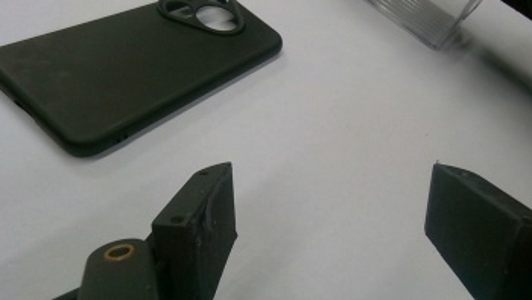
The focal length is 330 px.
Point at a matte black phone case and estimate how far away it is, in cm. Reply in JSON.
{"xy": [98, 76], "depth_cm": 17.6}
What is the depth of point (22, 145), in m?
0.154
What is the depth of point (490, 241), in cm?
7.8
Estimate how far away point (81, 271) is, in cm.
13.5
